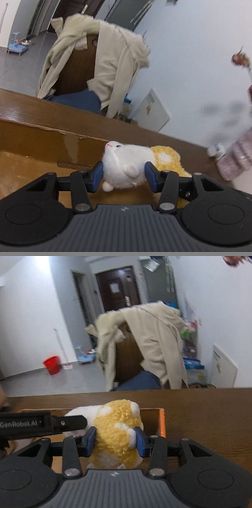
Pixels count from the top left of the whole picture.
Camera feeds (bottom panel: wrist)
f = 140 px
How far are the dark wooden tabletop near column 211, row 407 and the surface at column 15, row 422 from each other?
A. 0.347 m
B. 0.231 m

A. 0.347 m

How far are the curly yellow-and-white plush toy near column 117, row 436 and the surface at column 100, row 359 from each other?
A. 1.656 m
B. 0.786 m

B. 0.786 m

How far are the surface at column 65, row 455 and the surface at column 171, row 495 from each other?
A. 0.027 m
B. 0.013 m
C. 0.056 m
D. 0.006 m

C. 0.056 m

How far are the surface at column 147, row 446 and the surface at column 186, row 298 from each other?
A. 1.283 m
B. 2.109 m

B. 2.109 m

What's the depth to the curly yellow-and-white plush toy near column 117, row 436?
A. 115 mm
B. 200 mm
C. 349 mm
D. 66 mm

A. 115 mm

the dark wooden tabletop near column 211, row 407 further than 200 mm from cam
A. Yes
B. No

A. Yes

